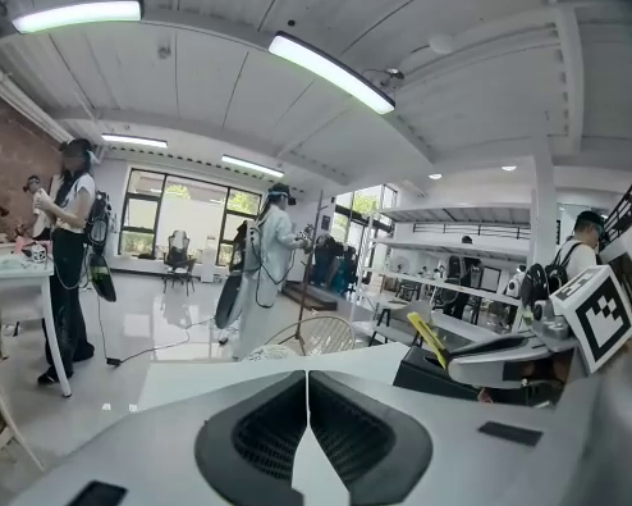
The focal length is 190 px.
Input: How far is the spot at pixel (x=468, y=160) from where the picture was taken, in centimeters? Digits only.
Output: 212.1
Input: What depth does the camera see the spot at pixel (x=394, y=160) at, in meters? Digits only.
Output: 3.032
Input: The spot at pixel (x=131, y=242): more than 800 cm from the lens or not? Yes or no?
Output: no
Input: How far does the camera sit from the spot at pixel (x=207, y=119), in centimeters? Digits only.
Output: 244.9
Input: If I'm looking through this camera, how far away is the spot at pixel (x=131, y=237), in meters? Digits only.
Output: 3.485
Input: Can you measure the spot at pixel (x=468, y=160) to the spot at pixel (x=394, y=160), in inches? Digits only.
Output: 46.9
